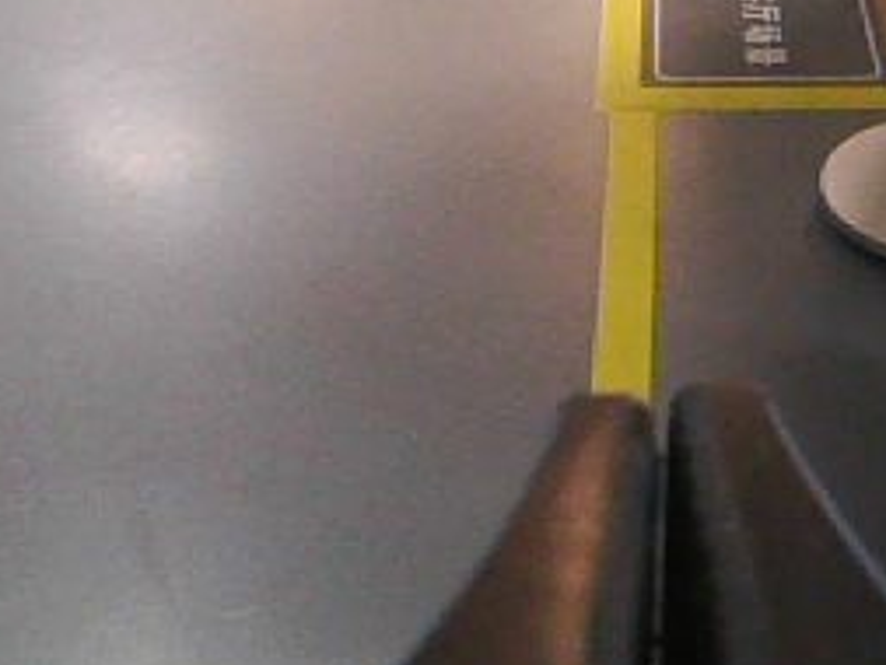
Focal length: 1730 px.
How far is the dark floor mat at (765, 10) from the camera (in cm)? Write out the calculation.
True size ~ 28.8 cm
Edge pixels: (649, 10), (873, 10)
Size in pixels = 873 - 649 = 224 px
Depth = focal length * true size / size in pixels = 1730 * 28.8 / 224 = 222.4 cm
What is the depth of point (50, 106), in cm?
204.1
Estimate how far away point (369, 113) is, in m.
2.009
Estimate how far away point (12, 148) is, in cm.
195.9
